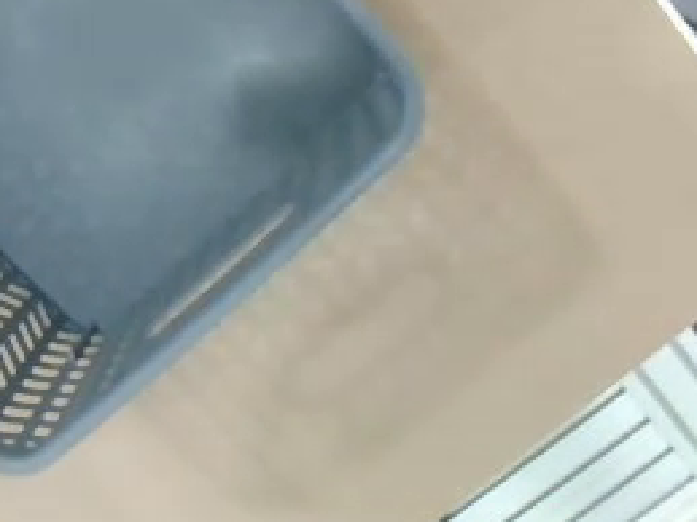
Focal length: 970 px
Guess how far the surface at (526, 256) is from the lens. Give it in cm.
Approx. 45.8 cm.
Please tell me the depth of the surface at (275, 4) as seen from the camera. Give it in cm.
Approx. 42.6 cm.
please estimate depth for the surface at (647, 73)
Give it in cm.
Approx. 42.9 cm.
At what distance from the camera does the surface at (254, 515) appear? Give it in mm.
Approx. 503 mm.
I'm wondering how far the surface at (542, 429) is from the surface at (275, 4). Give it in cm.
Approx. 24.4 cm.
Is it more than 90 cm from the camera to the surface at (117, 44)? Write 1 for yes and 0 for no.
0
